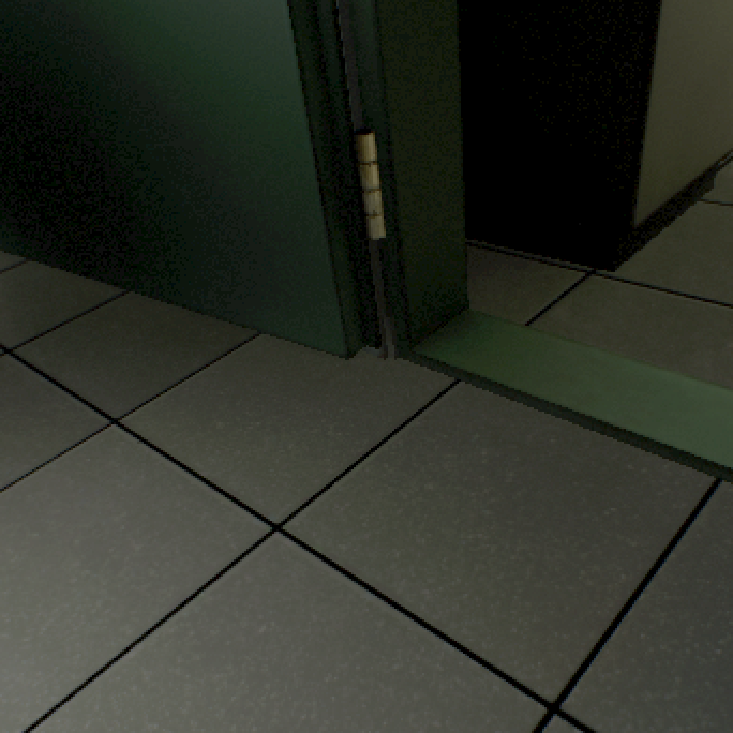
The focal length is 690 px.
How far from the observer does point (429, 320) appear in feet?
4.71

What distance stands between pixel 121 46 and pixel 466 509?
105 centimetres

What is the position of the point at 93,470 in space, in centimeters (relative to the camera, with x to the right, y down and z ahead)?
(-51, 20, 126)

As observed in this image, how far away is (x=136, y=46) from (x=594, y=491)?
1126mm

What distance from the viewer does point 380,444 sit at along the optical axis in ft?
4.01

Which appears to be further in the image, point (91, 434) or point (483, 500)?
point (91, 434)

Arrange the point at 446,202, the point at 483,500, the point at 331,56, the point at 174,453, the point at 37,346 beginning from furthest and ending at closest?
the point at 37,346 > the point at 446,202 > the point at 174,453 > the point at 331,56 > the point at 483,500

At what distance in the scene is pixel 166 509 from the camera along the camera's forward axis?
1.15 metres

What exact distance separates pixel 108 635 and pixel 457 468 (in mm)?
599

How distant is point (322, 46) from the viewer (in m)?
1.15

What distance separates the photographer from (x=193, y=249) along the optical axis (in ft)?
5.07

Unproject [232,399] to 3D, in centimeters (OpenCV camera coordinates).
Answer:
(-27, 7, 140)

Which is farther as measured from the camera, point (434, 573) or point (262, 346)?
point (262, 346)

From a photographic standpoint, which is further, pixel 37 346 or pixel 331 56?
pixel 37 346

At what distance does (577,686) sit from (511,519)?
29cm

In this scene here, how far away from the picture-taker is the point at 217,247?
149 centimetres

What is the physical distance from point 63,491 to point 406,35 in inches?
38.0

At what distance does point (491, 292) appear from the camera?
5.36 feet

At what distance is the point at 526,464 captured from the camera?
1.13m

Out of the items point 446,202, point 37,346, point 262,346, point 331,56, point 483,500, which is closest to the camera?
point 483,500

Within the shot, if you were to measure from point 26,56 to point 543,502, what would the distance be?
1.41 m

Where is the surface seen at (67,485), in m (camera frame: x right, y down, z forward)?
(-0.55, 0.22, 1.24)

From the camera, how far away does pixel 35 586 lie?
1040 millimetres
